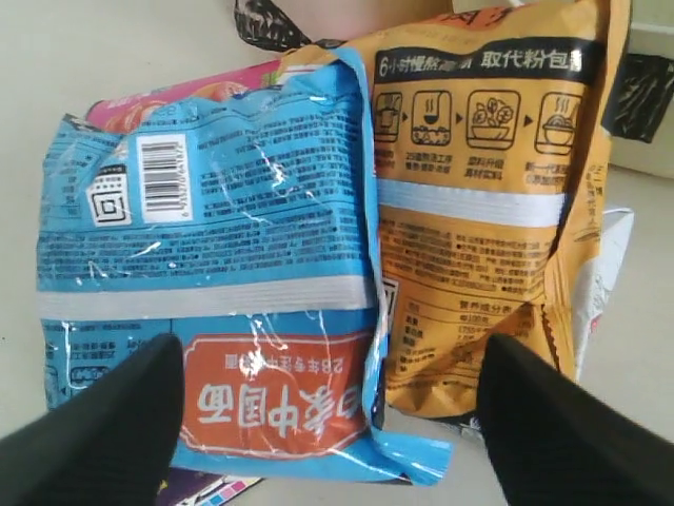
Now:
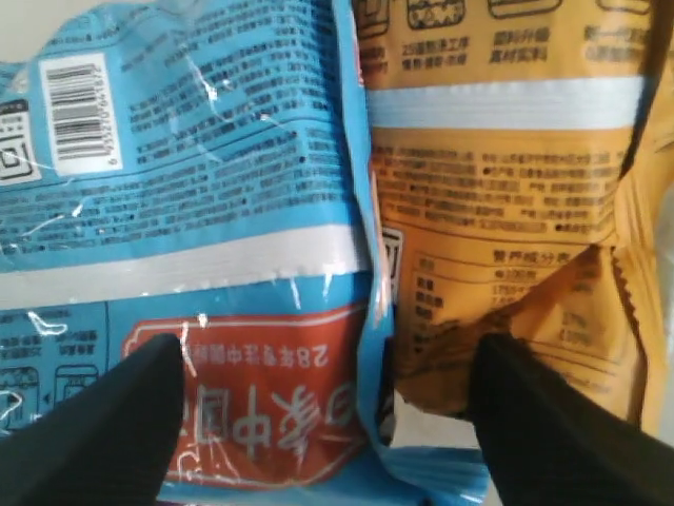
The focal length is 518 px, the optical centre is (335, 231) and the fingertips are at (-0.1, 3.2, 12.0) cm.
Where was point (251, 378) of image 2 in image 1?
[284, 380]
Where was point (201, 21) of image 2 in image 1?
[269, 126]
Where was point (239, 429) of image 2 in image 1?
[273, 416]
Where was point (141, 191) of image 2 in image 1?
[205, 237]
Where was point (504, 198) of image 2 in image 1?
[469, 266]
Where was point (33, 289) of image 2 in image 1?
[114, 306]
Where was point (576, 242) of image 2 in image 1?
[515, 300]
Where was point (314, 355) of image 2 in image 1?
[333, 365]
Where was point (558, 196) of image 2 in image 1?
[504, 268]
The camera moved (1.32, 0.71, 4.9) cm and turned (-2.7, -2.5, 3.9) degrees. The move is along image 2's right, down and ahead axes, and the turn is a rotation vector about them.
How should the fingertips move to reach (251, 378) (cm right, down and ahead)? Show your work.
In image 1: (284, 380)
Lens distortion: small
Without the rotation = (284, 380) rotated by (2.7, 2.5, -3.9) degrees = (316, 356)
Parallax in x = 316 − 251 = 65 px
Pixels from centre = 316 − 335 = -19 px
Depth = (focal length × move right − pixels from centre × move ahead) ÷ parallax = (518 × 1.32 − (-19) × 4.9) ÷ 65 = (683.76 − (-93.1)) ÷ 65 = 776.86 ÷ 65 = 12.0 cm
Right of the camera = (x − centre x) × depth ÷ focal length = (251 − 335) × 12.0 ÷ 518 = -1.9 cm
Down from the camera = (y − centre y) × depth ÷ focal length = (378 − 231) × 12.0 ÷ 518 = 3.4 cm
From the fingertips = (right, down, depth) − fingertips = (-1.9, 3.4, 12.0) − (-0.1, 3.2, 12.0) = (-1.8, 0.2, 0.0) cm
Between the fingers? yes
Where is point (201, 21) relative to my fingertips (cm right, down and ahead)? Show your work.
In image 1: (269, 126)
Lens distortion: small
Without the rotation = (269, 126) rotated by (2.7, 2.5, -3.9) degrees = (283, 105)
Parallax in y = 105 − 21 = 84 px
Pixels from centre = 105 − 231 = -126 px
Depth = (focal length × move down − pixels from centre × move ahead) ÷ parallax = (518 × 0.71 − (-126) × 4.9) ÷ 84 = (367.78 − (-617.4)) ÷ 84 = 985.18 ÷ 84 = 11.7 cm
Right of the camera = (x − centre x) × depth ÷ focal length = (201 − 335) × 11.7 ÷ 518 = -3.0 cm
Down from the camera = (y − centre y) × depth ÷ focal length = (21 − 231) × 11.7 ÷ 518 = -4.7 cm
From the fingertips = (right, down, depth) − fingertips = (-3.0, -4.7, 11.7) − (-0.1, 3.2, 12.0) = (-2.9, -7.9, -0.3) cm
Between the fingers? no
